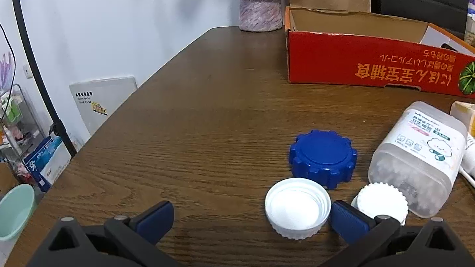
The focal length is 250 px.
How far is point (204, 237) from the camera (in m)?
0.150
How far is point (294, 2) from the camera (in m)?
0.534
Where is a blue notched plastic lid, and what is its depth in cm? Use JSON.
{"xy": [323, 156], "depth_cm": 17.3}
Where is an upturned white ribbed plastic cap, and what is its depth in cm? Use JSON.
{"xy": [297, 212], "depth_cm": 14.0}
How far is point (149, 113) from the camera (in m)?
0.282
